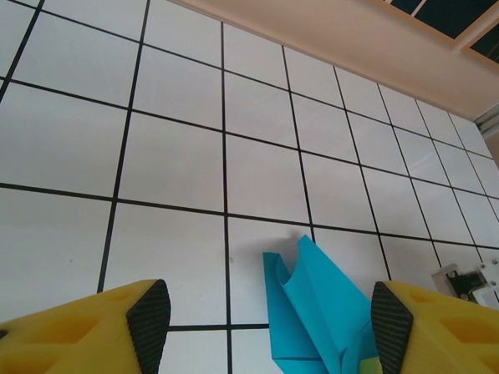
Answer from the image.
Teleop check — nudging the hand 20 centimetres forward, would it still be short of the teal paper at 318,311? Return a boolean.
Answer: False
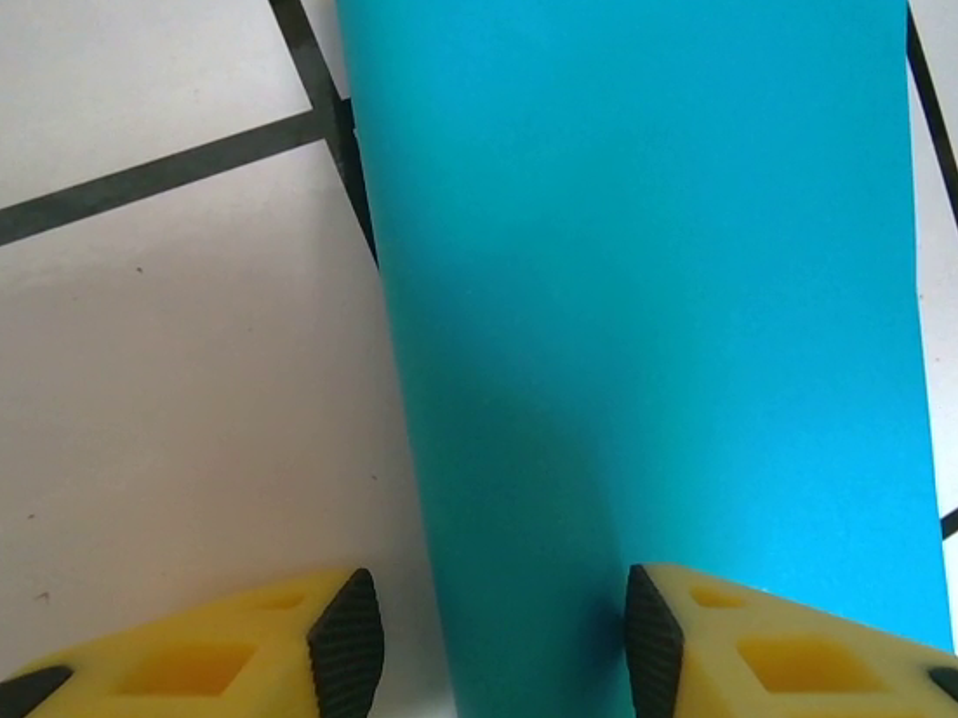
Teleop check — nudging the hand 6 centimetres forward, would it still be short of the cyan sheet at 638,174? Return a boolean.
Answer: False
